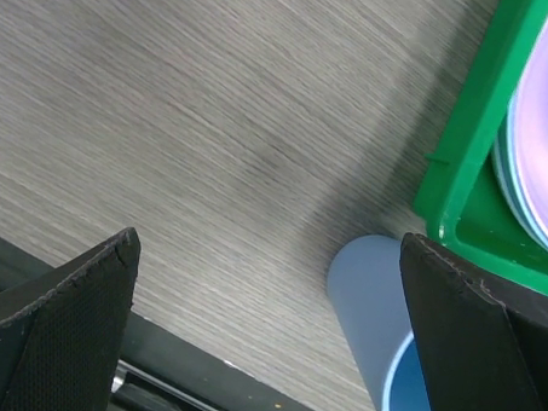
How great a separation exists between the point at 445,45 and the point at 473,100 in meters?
0.045

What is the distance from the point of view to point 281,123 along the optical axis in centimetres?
28.3

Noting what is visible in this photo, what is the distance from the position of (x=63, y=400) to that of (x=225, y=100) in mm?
204

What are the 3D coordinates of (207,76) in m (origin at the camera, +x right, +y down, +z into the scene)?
(-0.038, -0.074, 0.271)

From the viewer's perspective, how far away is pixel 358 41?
280 mm

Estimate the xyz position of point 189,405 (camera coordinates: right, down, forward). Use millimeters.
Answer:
(-55, 131, 316)

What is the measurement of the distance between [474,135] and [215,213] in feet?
0.497

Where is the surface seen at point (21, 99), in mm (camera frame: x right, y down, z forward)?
(-137, -58, 257)

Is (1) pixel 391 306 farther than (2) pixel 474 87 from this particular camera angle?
No

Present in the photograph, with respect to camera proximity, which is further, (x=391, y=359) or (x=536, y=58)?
(x=536, y=58)

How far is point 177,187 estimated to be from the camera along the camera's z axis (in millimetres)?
280

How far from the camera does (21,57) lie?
0.830ft

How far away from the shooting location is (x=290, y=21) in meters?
0.272

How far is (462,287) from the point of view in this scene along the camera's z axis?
10.1 cm

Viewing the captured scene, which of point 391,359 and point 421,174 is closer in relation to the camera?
point 391,359

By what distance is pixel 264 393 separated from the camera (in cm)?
33.4

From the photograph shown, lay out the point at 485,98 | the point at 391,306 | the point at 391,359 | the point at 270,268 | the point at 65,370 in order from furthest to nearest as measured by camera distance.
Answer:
the point at 270,268
the point at 485,98
the point at 391,306
the point at 391,359
the point at 65,370

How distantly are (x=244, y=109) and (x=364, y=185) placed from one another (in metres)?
0.089

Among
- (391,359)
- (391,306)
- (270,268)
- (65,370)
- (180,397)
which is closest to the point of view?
(65,370)

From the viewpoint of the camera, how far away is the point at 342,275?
10.77 inches

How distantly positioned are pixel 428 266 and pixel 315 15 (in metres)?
0.198

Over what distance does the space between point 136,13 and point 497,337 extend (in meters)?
0.245

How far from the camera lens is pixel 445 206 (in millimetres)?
244
